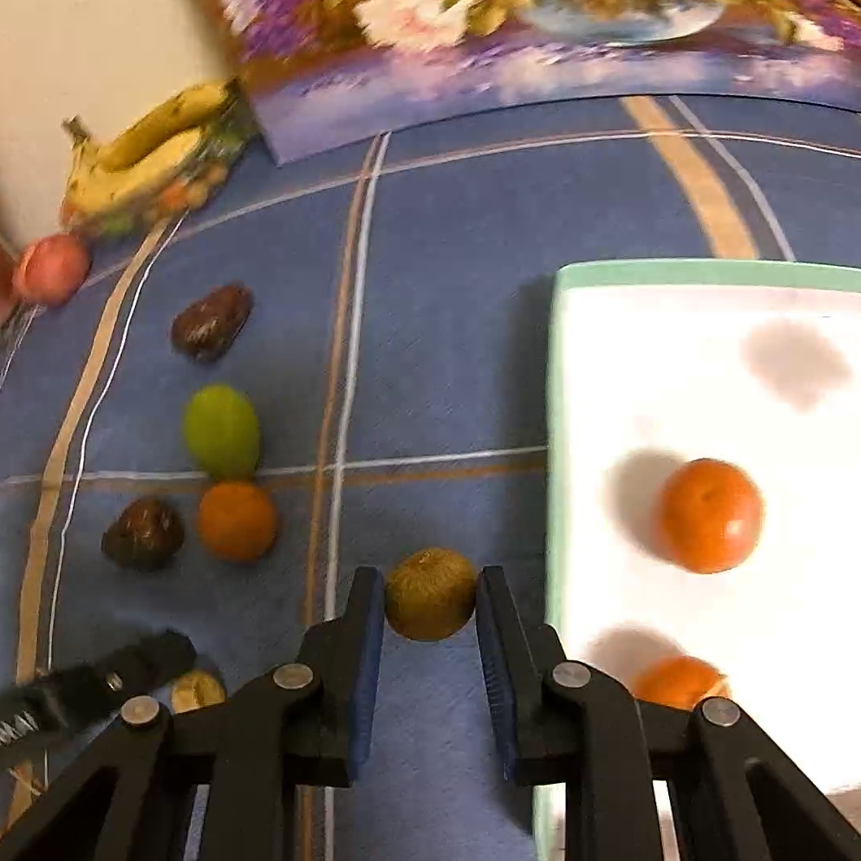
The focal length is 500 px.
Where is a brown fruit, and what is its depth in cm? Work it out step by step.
Pixel: (430, 593)
Opposite edges: (427, 642), (433, 547)
Span in the image = sqrt((433 - 427)^2 + (642 - 547)^2) = 95 px
Physical span ≈ 2.5 cm
Distance from the camera = focal length * physical span / span in the image = 500 * 2.5 / 95 = 13.2 cm
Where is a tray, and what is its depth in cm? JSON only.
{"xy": [555, 415], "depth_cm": 16.6}
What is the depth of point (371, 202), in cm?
29.0
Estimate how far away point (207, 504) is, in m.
0.196
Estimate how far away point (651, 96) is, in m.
0.281
